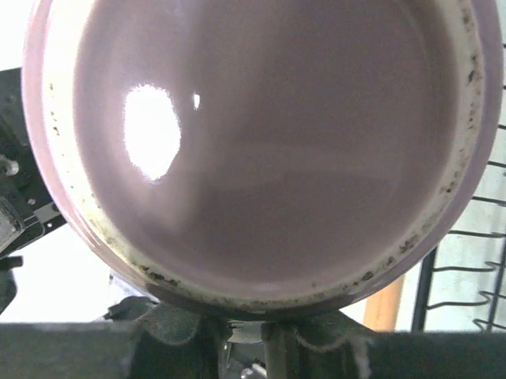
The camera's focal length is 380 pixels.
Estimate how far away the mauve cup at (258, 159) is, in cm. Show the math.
True span ≈ 10.4 cm
Edges: (36, 159), (487, 159)
Span in pixels = 487 - 36 = 451 px
Depth = focal length × true span / span in pixels = 380 × 10.4 / 451 = 8.8 cm
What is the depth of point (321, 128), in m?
0.089
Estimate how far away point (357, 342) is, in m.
0.034
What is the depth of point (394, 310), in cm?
21.2
